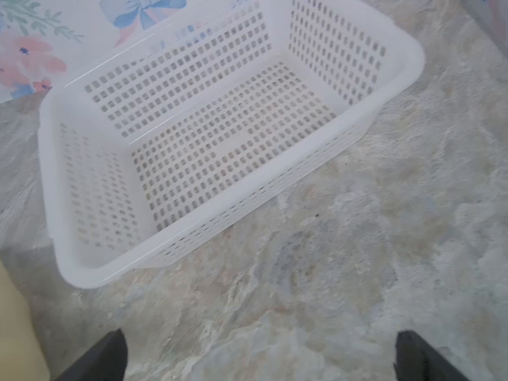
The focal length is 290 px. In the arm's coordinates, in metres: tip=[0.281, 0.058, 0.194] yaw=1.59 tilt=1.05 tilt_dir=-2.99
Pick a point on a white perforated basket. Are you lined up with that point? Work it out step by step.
White perforated basket: pixel (47, 175)
Where the gripper would land if lowered vertically: (312, 369)
Error right in the image ≈ -0.231 m
Error up in the image ≈ 0.144 m
Image right, in the arm's axes = (cos(yaw), sin(yaw)) = (cos(1.59), sin(1.59)) = (-0.019, 1.000)
Image up, in the arm's axes = (-sin(yaw), cos(yaw)) = (-1.000, -0.019)
Move = error right × image right + error up × image up = -0.231 × (-0.019, 1.000) + 0.144 × (-1.000, -0.019) = (-0.140, -0.234) m
New position = tip + move = (0.281, 0.058) + (-0.140, -0.234) = (0.141, -0.176) m
Distance to move = √((-0.140)² + (-0.234)²) = 0.273 m
Lined up (within 0.02 m)? 0.273 ≥ 0.02, so no
